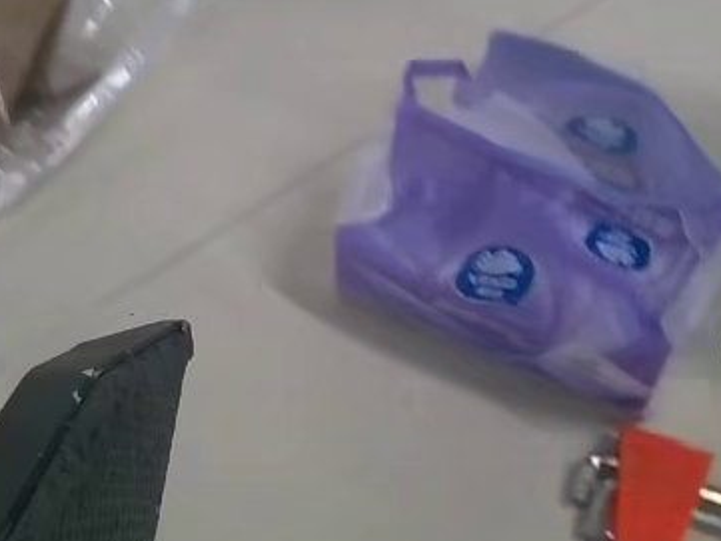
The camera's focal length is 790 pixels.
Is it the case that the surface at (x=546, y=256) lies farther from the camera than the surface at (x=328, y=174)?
no
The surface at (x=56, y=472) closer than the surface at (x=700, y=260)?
yes
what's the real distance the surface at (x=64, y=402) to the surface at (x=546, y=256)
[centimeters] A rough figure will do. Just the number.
20
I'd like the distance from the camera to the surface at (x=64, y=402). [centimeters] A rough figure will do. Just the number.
7
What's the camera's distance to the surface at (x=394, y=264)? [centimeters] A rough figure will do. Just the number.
26
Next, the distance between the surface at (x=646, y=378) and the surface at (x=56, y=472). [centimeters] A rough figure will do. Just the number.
20
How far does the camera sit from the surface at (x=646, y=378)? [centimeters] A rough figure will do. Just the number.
23
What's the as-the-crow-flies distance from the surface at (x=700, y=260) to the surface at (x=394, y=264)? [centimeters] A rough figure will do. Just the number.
10
